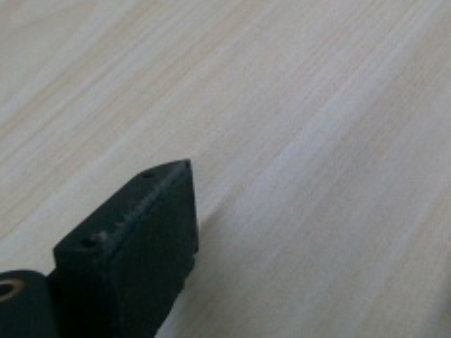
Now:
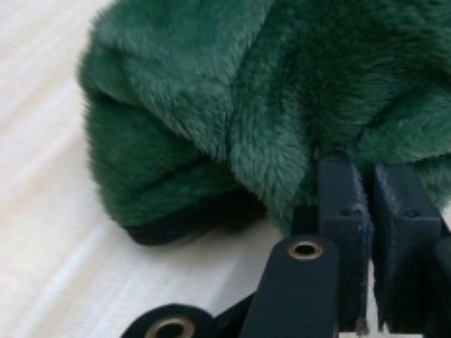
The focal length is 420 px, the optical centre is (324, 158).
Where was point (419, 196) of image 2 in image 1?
on the gripper
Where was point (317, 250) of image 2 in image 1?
on the gripper
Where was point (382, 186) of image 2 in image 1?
on the gripper
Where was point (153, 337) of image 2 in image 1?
on the gripper
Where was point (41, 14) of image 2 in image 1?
out of view
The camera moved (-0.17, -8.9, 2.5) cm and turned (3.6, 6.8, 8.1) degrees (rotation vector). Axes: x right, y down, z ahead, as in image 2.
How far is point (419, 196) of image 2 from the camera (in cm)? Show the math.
Match in image 1: it moves with the camera, so can't triangulate
Depth: about 8.1 cm
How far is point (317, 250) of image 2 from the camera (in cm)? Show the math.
Match in image 1: it moves with the camera, so can't triangulate
Depth: about 7.1 cm
